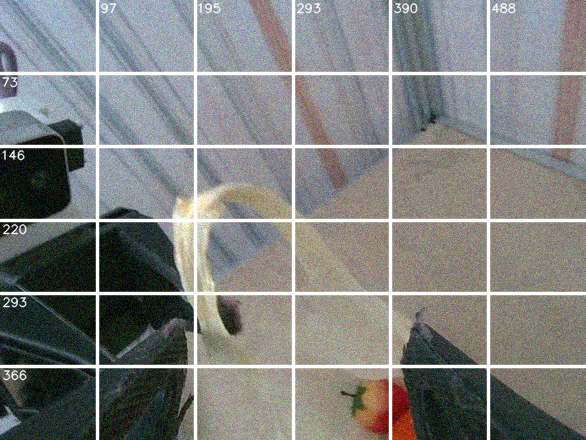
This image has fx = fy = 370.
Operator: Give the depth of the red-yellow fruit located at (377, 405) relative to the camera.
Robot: 16.5 inches
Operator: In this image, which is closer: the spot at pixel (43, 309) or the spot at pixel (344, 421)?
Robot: the spot at pixel (43, 309)
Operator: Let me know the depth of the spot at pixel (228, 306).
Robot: 6.7 inches
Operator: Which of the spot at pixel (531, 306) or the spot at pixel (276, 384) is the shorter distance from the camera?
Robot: the spot at pixel (531, 306)
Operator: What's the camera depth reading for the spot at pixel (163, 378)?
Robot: 3.2 inches
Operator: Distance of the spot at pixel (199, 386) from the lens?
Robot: 23.2 inches
